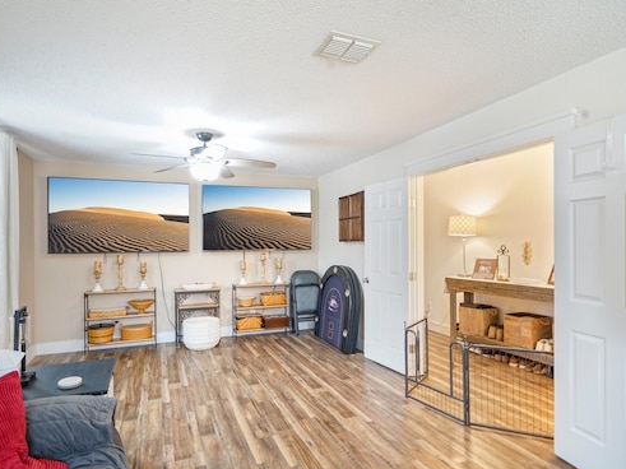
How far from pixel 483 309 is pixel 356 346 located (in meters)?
1.72

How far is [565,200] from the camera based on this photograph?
2389 millimetres

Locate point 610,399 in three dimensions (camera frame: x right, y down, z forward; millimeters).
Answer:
(1682, 936, 2120)

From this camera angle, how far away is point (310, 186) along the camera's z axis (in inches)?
245

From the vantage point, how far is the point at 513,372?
4101 mm

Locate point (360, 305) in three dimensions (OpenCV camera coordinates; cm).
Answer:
(62, 94, 493)

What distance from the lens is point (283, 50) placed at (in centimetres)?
212

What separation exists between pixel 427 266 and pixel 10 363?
17.7 ft

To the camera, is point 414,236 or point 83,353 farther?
point 83,353

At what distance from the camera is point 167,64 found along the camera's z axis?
2273 mm

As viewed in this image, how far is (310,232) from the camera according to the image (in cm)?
611

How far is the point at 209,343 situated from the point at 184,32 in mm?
3944

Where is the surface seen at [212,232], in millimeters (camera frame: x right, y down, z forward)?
(-1494, -23, 5576)

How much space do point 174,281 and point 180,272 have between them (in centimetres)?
15

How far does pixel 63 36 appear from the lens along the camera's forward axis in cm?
196

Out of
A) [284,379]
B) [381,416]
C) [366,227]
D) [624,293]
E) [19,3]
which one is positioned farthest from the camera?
[366,227]

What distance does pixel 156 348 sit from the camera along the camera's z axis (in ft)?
16.5

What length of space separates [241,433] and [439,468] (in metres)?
1.38

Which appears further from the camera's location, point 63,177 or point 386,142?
point 63,177

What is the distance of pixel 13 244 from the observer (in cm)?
366

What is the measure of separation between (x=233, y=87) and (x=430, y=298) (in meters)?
4.63

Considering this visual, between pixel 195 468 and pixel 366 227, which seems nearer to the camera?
pixel 195 468

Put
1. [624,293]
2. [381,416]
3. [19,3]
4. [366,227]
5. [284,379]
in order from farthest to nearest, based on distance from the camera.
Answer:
[366,227] > [284,379] > [381,416] > [624,293] > [19,3]
